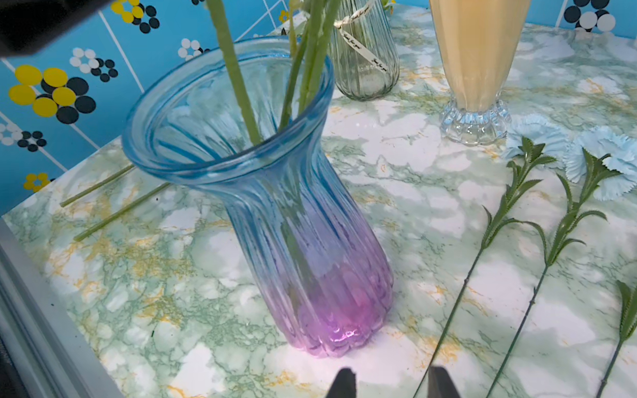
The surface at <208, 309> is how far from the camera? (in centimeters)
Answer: The depth is 37.4 cm.
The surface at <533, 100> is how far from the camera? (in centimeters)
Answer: The depth is 43.4 cm.
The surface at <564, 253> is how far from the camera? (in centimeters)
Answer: The depth is 29.7 cm.
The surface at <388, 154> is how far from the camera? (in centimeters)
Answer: The depth is 44.5 cm.
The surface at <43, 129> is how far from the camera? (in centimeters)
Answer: The depth is 62.8 cm.
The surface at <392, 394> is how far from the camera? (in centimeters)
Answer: The depth is 27.4 cm.
